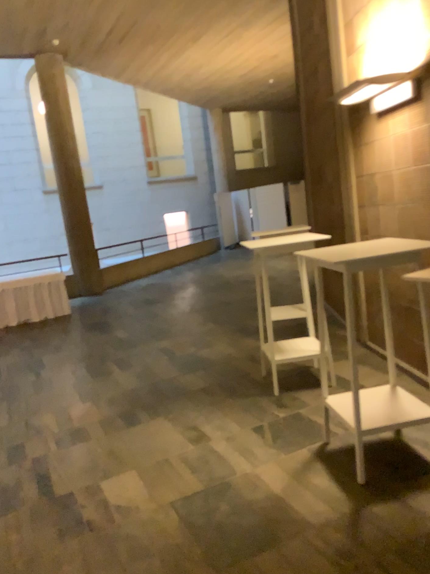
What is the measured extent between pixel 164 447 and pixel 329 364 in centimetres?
118

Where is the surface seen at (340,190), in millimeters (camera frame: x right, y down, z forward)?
(1291, -991, 4983)

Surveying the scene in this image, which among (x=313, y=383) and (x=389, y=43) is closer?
(x=389, y=43)

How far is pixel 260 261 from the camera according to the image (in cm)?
369

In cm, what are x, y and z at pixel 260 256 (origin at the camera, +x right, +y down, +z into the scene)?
(34, -23, 367)

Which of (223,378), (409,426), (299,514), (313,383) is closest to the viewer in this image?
(299,514)

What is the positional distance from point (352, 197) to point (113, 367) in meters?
2.84

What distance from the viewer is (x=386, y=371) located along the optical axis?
2780mm

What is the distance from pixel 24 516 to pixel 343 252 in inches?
85.8

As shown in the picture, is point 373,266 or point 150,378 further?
point 150,378

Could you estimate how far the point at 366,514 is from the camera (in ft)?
7.41

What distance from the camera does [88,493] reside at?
2.72m

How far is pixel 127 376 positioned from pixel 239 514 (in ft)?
7.85

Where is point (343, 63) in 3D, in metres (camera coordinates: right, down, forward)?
(1.14, -1.99, 4.33)

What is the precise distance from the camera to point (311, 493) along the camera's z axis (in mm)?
2464

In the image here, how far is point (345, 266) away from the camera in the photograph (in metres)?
2.39

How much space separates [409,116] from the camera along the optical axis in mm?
3296

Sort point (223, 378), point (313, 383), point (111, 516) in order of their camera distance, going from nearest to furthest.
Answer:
point (111, 516) < point (313, 383) < point (223, 378)

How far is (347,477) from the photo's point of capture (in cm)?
256

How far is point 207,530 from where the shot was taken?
2.29 metres

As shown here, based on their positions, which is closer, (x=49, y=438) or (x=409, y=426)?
(x=409, y=426)

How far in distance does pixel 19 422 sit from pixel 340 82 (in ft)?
13.2

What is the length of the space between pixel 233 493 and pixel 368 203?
2710 millimetres
